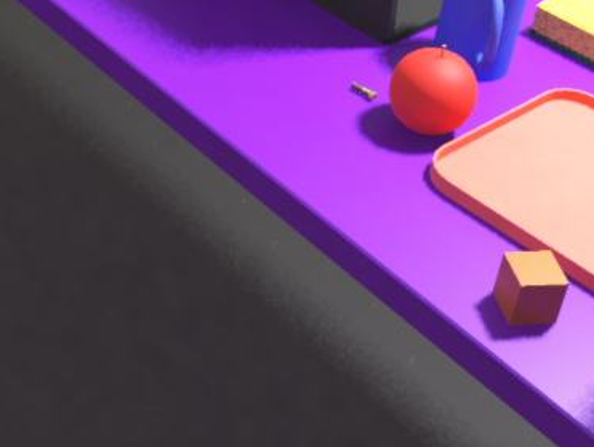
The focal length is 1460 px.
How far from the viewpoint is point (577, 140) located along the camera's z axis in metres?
1.207

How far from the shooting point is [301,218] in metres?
1.091

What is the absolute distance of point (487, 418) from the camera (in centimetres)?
183.3

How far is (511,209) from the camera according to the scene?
1.113 m

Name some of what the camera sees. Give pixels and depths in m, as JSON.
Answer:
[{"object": "tray", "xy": [577, 189], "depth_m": 1.148}]

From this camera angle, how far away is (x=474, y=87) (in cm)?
115.8

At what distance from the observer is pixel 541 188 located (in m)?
1.142

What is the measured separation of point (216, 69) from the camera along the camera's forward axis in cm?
121.3
